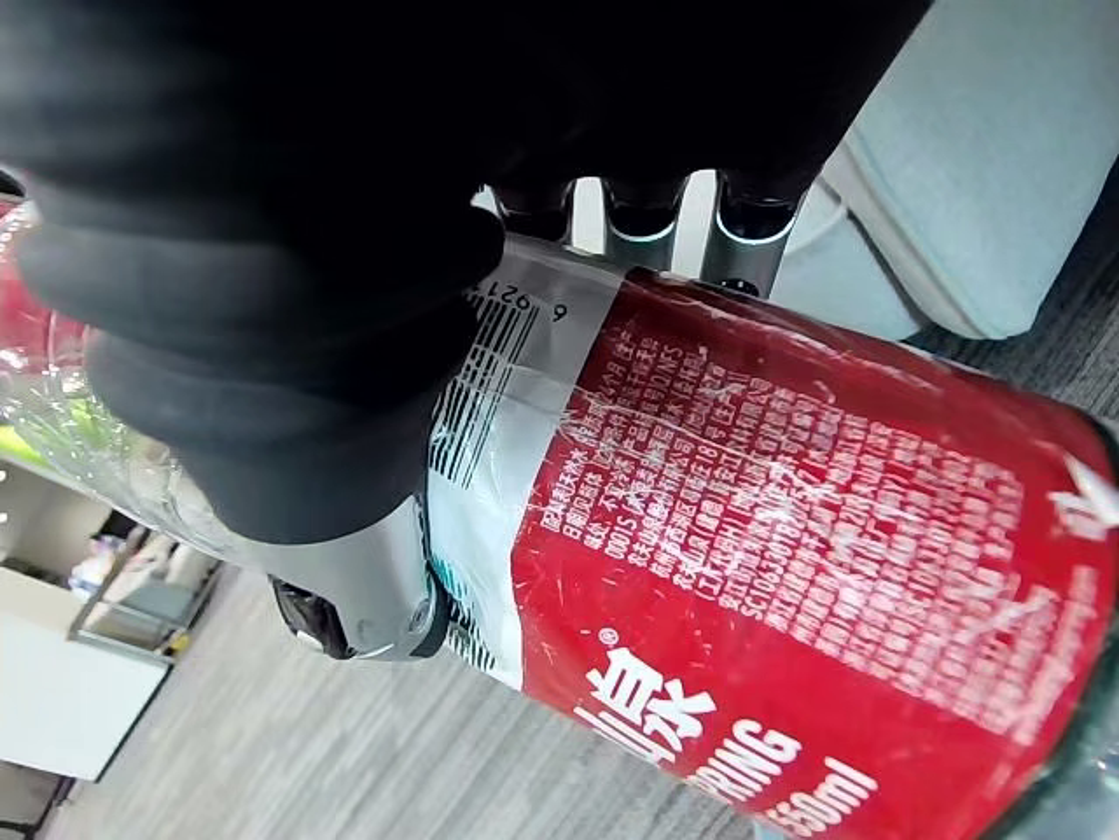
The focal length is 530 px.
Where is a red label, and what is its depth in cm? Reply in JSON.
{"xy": [813, 560], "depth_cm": 7.4}
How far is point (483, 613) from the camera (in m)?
0.09
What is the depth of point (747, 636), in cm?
7.5
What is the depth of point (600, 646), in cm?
8.2
